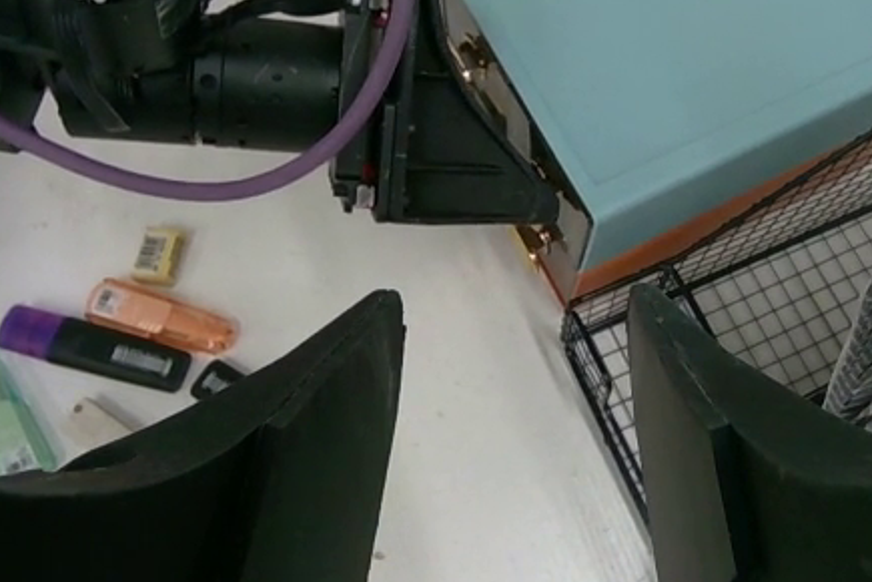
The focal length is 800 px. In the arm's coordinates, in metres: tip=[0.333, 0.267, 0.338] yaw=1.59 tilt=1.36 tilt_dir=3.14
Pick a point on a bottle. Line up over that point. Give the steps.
Bottle: at (69, 342)
Where the gripper would land: (487, 508)
Offset right in the picture ≈ -0.233 m
Offset up in the picture ≈ 0.083 m
Picture right, in the arm's axes = (cos(yaw), sin(yaw)) = (cos(1.59), sin(1.59)) = (-0.019, 1.000)
Picture up, in the arm's axes = (-sin(yaw), cos(yaw)) = (-1.000, -0.019)
Move = offset right * picture right + offset up * picture up = -0.233 * (-0.019, 1.000) + 0.083 * (-1.000, -0.019) = (-0.079, -0.235) m
Goal = tip + move = (0.333, 0.267) + (-0.079, -0.235) = (0.254, 0.032) m
Length of the move = sqrt((-0.079)^2 + (-0.235)^2) = 0.248 m
Already lined up (within 0.02 m)? 0.248 >= 0.02, so no
